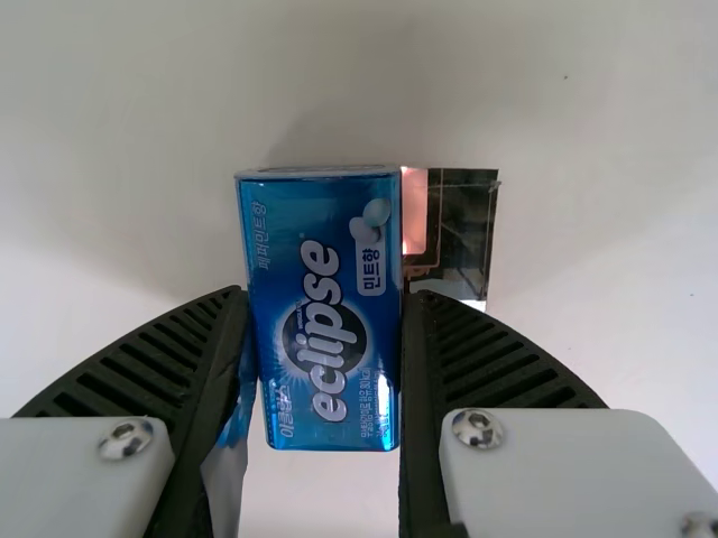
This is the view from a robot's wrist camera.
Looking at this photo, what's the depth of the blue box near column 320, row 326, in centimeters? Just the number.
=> 10.8
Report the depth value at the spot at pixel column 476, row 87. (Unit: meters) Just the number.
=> 0.111
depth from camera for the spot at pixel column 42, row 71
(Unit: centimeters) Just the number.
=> 11.0
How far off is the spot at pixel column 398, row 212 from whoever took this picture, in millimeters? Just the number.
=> 100
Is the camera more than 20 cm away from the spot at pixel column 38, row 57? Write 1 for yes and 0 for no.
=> 0
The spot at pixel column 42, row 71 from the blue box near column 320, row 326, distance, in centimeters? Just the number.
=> 9.6
